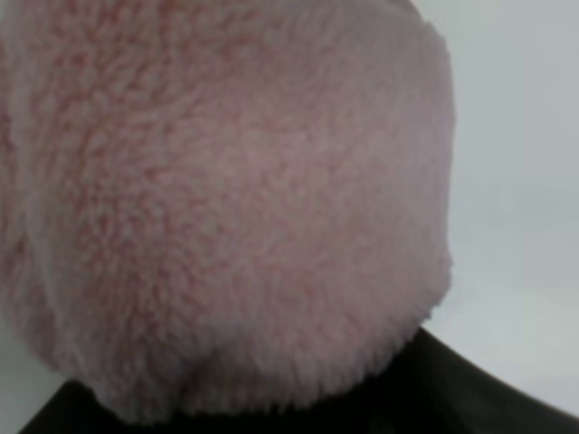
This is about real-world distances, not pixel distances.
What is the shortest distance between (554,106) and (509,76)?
15 millimetres

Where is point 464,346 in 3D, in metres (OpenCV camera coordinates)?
(0.053, 0.038, 0.164)

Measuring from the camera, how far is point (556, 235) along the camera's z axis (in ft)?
0.52

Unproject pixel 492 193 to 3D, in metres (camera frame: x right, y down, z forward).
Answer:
(0.059, -0.008, 0.159)

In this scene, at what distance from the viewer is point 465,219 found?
0.527 feet

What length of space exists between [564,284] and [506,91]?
0.190 feet

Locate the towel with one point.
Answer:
[235, 198]

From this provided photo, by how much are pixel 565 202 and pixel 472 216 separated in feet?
0.09

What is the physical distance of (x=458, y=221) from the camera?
161mm

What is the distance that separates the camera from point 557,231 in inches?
6.23

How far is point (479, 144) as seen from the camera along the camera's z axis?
0.16m

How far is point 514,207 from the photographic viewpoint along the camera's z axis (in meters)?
0.16

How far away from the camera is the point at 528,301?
160 mm

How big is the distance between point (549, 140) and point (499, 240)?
0.03 meters

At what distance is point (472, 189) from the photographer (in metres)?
0.16
